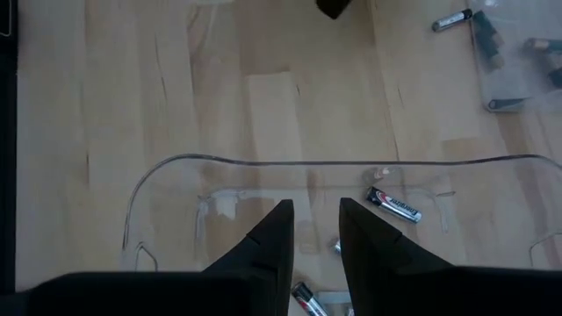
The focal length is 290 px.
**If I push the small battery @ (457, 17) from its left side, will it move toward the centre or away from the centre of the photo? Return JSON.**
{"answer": "away from the centre"}

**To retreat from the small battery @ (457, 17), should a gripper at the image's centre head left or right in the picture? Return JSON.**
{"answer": "left"}

